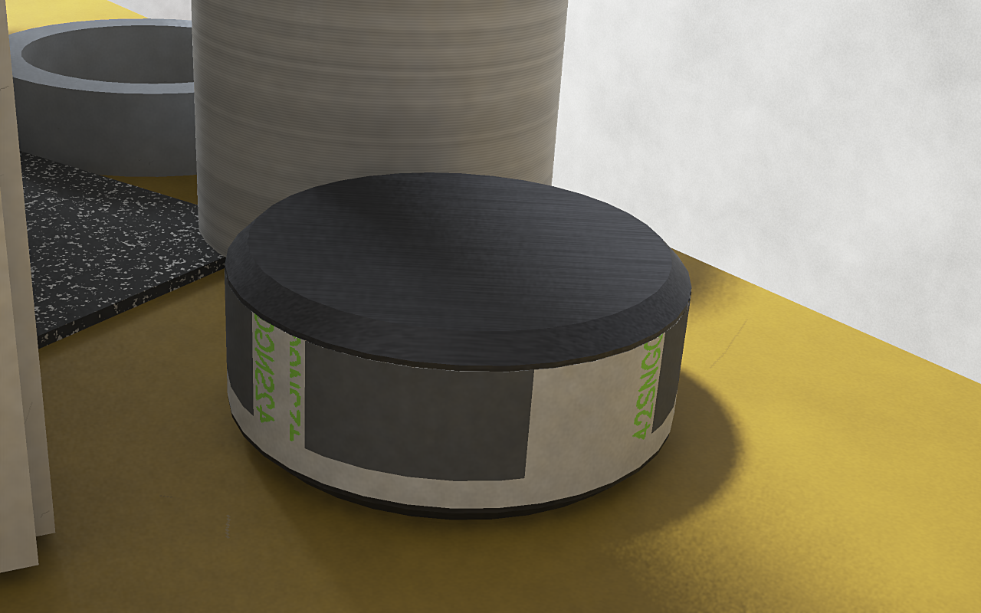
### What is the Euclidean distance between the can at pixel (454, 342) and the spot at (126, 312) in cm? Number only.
10.8

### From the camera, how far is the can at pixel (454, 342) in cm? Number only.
19.3

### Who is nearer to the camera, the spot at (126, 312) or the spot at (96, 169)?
spot at (126, 312)

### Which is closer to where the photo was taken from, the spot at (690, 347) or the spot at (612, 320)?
spot at (612, 320)

